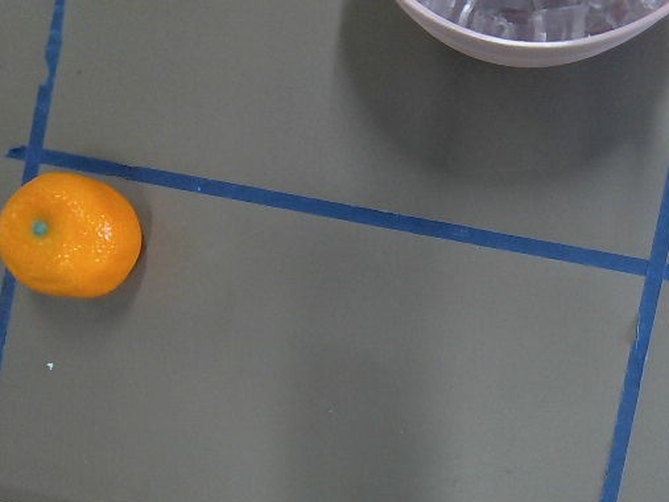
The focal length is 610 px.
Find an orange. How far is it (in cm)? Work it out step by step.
Position in the image: (71, 238)
Edges: (71, 173), (71, 296)
Apparent size = 296 - 173 = 123 px
Physical size ≈ 7.1 cm
Depth = focal length × physical size / apparent size = 610 × 7.1 / 123 = 35.2 cm
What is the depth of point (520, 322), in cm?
37.5
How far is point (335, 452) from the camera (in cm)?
38.3
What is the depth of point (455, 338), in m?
0.378
